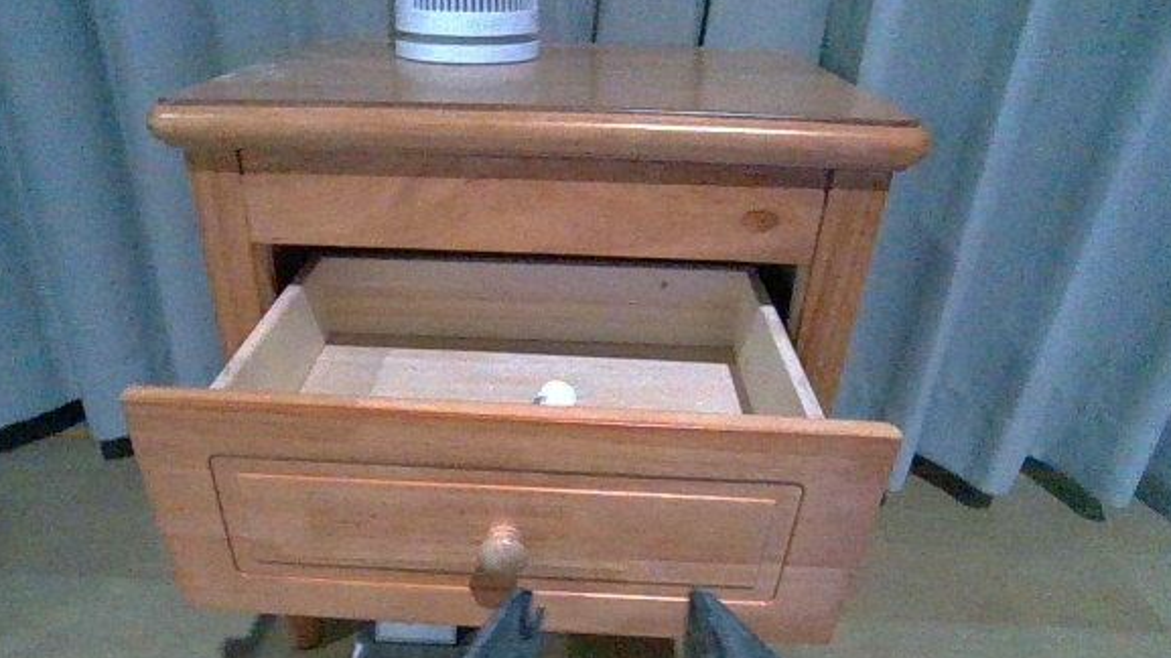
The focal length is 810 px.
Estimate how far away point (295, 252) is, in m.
0.620
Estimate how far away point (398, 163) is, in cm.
50.9
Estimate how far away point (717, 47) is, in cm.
79.1
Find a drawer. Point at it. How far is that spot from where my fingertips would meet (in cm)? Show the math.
Where the fingertips would meet: at (602, 621), depth ≈ 10.2 cm
Drawer: at (366, 468), depth ≈ 39.8 cm
Forward = object depth − fingertip depth = 39.8 − 10.2 = 29.6 cm
Right of the fingertips ≈ -9.0 cm
Down from the fingertips ≈ -1.3 cm
Total distance = √(forward² + right² + down²) = √(29.6² + (-9.0)² + (-1.3)²) = 31.0 cm
